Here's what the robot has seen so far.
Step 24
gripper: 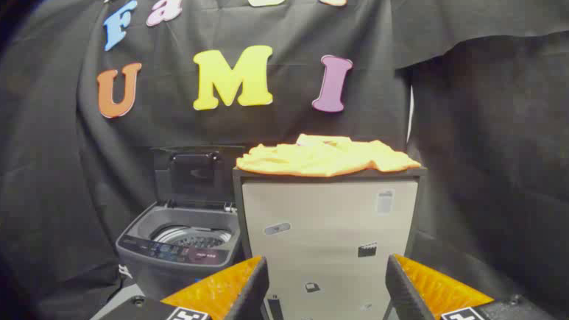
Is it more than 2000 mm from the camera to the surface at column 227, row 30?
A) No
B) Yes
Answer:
A
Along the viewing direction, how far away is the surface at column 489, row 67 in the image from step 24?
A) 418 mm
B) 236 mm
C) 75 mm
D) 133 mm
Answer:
A
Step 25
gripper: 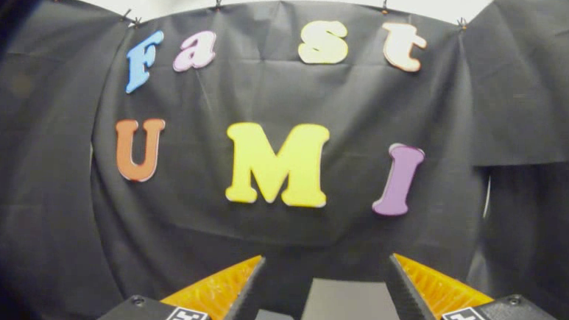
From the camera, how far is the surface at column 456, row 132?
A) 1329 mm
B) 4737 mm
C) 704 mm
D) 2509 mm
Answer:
C
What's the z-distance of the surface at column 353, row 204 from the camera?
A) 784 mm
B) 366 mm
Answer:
A
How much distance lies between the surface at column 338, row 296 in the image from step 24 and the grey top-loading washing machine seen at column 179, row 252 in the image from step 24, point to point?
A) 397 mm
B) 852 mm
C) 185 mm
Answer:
A
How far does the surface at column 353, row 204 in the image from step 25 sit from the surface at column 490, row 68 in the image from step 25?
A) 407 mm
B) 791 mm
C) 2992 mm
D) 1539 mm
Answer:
B
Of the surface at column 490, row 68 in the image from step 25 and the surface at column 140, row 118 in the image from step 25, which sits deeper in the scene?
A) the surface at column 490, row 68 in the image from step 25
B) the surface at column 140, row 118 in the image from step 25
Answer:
B
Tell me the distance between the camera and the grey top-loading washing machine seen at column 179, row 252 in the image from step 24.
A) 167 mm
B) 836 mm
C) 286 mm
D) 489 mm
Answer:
D
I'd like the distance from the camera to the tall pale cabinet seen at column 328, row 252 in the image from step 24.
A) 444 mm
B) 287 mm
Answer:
A
